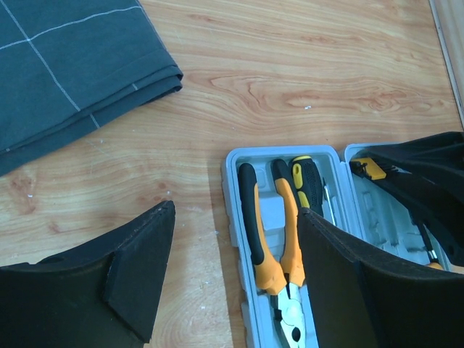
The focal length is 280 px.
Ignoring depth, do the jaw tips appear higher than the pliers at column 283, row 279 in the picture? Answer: yes
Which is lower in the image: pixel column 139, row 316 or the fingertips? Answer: pixel column 139, row 316
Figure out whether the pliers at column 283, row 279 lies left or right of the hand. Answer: right
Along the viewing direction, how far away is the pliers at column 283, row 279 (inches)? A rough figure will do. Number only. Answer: 9
